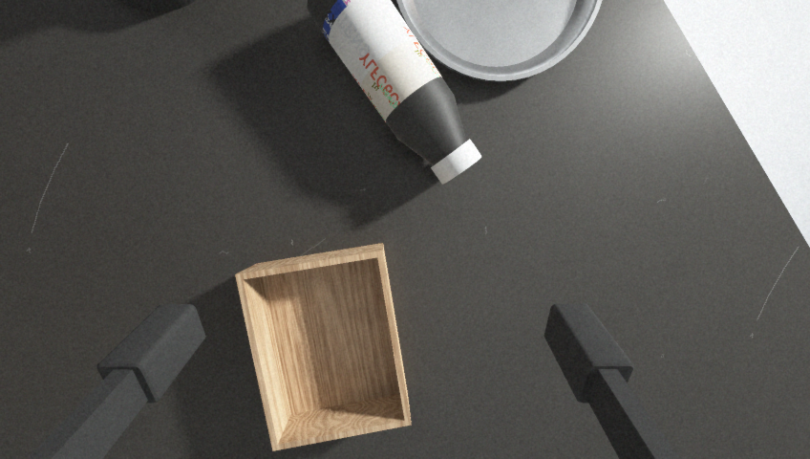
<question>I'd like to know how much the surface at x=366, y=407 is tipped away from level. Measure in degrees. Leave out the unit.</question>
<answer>90</answer>
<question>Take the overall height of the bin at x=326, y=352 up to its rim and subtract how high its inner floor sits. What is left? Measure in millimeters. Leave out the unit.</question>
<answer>30</answer>
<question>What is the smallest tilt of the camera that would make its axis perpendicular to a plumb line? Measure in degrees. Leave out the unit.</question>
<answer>83</answer>
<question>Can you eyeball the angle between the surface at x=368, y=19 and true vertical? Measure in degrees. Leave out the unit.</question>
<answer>89</answer>
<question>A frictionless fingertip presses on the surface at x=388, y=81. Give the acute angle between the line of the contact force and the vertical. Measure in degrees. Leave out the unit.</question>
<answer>28</answer>
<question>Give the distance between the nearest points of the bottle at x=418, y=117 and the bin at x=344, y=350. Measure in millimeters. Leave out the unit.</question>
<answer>56</answer>
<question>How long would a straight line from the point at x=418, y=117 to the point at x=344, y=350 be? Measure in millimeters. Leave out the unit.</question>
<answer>166</answer>
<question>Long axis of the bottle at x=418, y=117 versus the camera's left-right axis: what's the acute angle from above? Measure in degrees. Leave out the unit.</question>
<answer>54</answer>
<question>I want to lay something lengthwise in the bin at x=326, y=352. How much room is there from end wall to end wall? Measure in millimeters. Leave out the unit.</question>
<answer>108</answer>
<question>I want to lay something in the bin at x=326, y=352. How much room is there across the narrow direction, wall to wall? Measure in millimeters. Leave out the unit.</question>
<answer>82</answer>
